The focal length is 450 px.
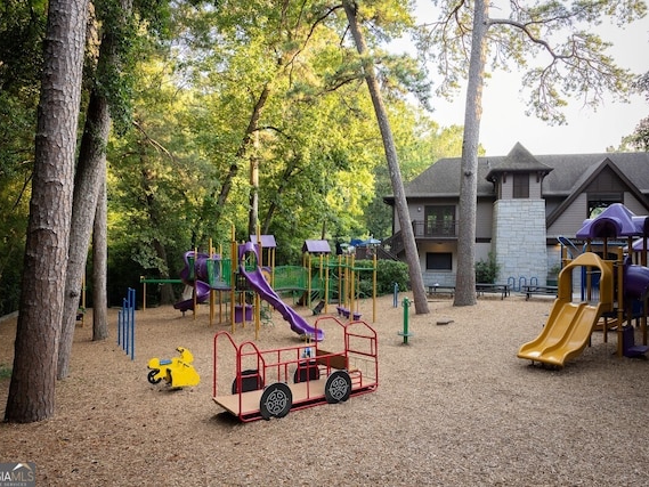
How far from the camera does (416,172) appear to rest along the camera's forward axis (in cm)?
4272

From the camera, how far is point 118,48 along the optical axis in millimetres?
7561

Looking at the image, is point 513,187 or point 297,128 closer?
point 297,128

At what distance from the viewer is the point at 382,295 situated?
23.0m

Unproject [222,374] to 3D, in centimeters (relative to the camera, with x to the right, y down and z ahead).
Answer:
(-185, 240, 830)

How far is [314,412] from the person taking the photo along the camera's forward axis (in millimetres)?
6255

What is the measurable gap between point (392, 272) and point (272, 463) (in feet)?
63.5

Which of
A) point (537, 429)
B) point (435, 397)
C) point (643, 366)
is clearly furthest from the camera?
point (643, 366)

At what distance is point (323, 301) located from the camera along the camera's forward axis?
18235mm

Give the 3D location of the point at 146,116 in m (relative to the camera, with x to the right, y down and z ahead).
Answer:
(-6.03, -4.30, 15.42)

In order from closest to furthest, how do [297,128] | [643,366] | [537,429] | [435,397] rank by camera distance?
[537,429] → [435,397] → [643,366] → [297,128]

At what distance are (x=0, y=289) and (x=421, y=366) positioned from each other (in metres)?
17.7

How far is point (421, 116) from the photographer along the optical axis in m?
33.1

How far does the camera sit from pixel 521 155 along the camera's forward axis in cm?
2547

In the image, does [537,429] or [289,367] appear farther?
[289,367]

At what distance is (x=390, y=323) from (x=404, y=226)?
151 inches

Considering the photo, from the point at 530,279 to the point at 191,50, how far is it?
63.8 feet

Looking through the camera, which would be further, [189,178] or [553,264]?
[553,264]

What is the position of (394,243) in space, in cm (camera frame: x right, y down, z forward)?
(402, 0, 2613)

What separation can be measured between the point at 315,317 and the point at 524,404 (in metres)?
10.1

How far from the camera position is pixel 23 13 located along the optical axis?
26.0ft

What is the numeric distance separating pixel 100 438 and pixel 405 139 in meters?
23.3

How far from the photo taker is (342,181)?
25478mm
